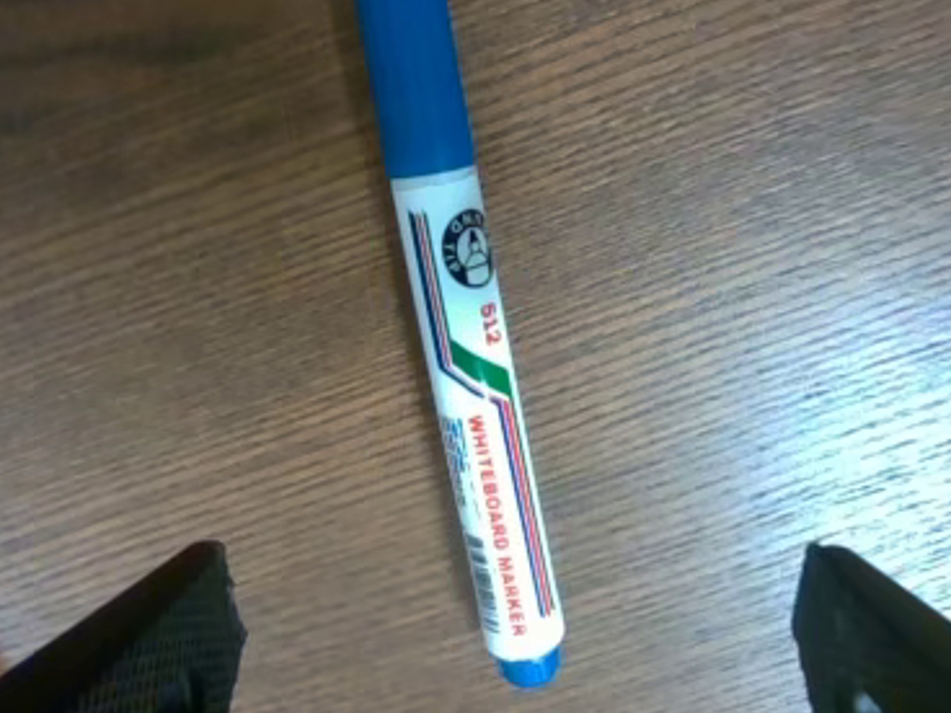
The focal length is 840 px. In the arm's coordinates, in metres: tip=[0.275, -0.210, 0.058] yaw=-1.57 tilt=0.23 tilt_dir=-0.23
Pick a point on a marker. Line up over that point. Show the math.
Marker: at (401, 3)
Going straight down, the gripper lands at: (507, 411)
Gap right in the picture ≈ -0.017 m
Gap up in the picture ≈ 0.068 m
Picture right, in the arm's axes = (cos(yaw), sin(yaw)) = (cos(-1.57), sin(-1.57)) = (0.001, -1.000)
Picture up, in the arm's axes = (-sin(yaw), cos(yaw)) = (1.000, 0.001)
Move = gap right * picture right + gap up * picture up = -0.017 * (0.001, -1.000) + 0.068 * (1.000, 0.001) = (0.068, 0.017) m
Target = tip + move = (0.275, -0.210) + (0.068, 0.017) = (0.343, -0.193) m
Length of the move = sqrt(0.068^2 + 0.017^2) = 0.070 m
Lined up to begin with (within 0.02 m)? 0.070 >= 0.02, so no
